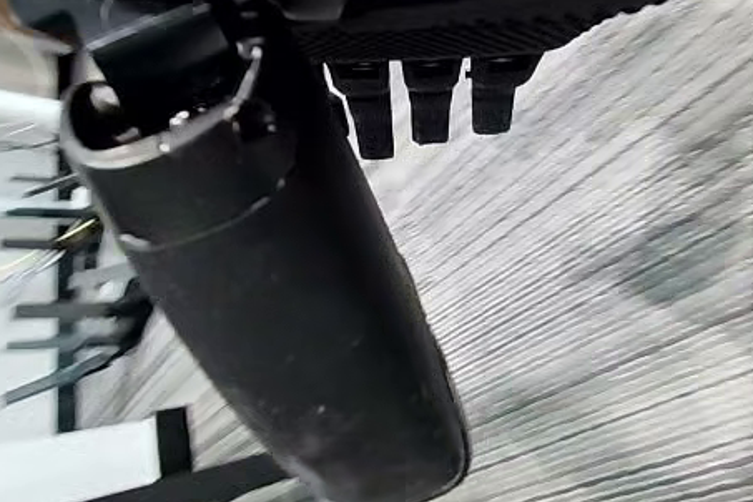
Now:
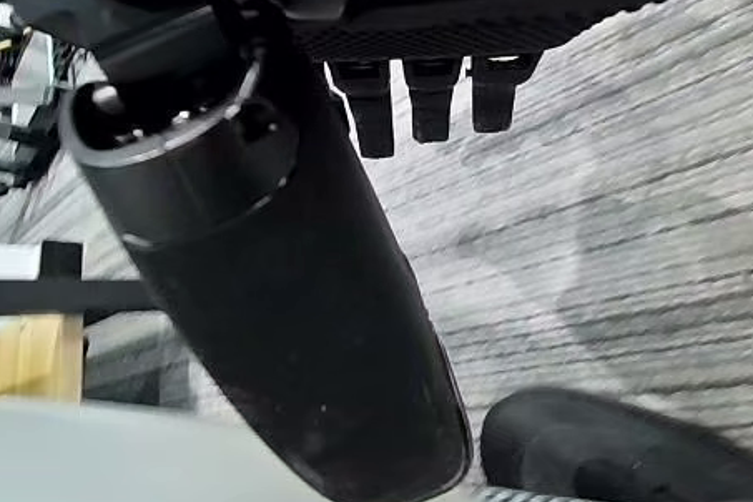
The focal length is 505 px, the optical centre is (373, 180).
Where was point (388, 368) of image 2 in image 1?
on the gripper
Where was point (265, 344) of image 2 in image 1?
on the gripper
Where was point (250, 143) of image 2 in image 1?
on the gripper
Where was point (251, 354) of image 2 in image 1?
on the gripper
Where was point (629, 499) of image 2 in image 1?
out of view
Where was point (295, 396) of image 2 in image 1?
on the gripper
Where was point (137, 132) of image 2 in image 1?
on the gripper
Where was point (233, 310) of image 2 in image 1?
on the gripper
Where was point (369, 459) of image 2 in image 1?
on the gripper
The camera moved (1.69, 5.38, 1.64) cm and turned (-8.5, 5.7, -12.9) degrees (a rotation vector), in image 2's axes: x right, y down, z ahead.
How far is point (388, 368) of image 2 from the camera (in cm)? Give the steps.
In image 1: it moves with the camera, so can't triangulate
Depth ≈ 6.6 cm
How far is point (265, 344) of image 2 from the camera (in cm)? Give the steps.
In image 1: it moves with the camera, so can't triangulate
Depth ≈ 6.0 cm
